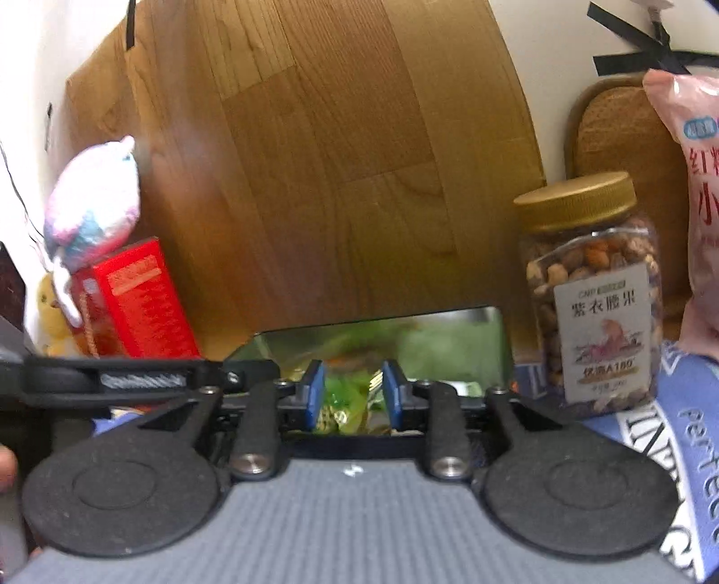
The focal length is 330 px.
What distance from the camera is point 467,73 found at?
21.3cm

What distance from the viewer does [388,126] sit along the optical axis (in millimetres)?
251

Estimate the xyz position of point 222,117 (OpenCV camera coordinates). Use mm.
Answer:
(-129, -172, 287)

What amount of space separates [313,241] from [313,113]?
0.399 feet

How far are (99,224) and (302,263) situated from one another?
0.234 m

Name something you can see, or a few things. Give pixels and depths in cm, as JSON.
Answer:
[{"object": "plush toy", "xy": [95, 206], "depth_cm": 27.5}, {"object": "red box", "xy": [135, 305], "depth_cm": 31.9}]

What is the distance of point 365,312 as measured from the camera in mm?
337

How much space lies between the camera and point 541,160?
0.739 feet

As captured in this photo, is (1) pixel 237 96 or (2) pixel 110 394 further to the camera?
(1) pixel 237 96

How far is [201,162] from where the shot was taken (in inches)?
12.55

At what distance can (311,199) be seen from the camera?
0.300 m

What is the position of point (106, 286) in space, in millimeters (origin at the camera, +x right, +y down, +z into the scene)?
(-259, -1, 286)

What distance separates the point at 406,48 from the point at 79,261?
0.391 m

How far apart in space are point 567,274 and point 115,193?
42.1cm

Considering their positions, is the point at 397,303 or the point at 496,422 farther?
the point at 397,303

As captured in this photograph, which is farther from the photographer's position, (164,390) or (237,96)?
(237,96)

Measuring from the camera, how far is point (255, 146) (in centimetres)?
29.1

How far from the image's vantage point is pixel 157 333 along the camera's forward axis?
0.343 meters
